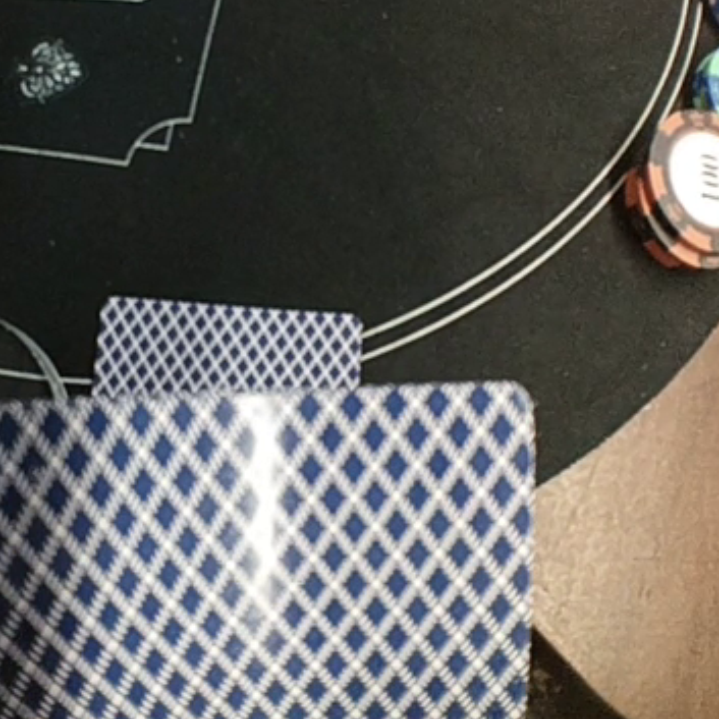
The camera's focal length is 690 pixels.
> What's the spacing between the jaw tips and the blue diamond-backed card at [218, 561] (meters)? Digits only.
0.046
